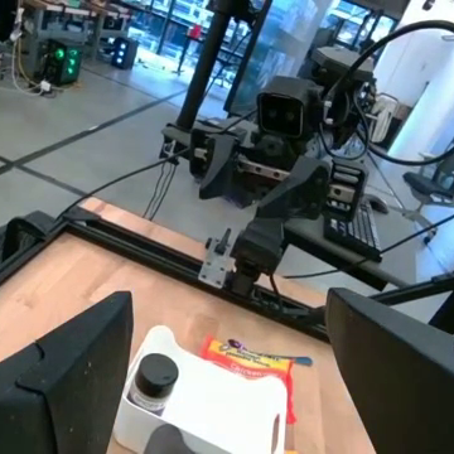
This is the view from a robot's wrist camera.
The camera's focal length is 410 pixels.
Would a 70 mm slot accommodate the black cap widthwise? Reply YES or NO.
YES
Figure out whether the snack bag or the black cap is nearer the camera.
The black cap.
